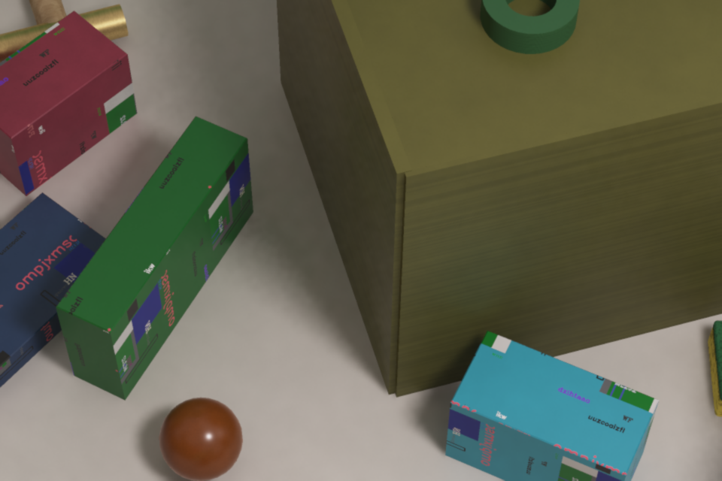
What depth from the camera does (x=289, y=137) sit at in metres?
1.39

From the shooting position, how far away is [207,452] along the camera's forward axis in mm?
1180

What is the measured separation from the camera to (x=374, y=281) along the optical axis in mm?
1202

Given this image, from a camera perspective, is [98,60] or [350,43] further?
[98,60]

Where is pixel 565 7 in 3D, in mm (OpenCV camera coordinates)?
(125, -143, 1085)

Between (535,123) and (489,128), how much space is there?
27 millimetres

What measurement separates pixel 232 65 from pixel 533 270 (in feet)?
1.23

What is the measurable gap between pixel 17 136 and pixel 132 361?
0.20 meters

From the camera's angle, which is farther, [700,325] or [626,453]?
[700,325]

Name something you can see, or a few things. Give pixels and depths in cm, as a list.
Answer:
- box [157, 258]: 121.0 cm

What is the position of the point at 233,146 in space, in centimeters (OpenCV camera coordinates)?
(-9.1, -6.7, 126.3)

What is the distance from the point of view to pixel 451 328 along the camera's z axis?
3.937 feet

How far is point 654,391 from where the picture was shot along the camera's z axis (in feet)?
4.14

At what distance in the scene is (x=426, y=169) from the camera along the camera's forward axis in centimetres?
104.0

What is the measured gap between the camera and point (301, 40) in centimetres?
126.7

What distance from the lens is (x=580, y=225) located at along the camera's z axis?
113.8 cm

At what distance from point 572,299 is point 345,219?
17.2 cm

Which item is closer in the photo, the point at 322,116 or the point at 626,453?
the point at 626,453
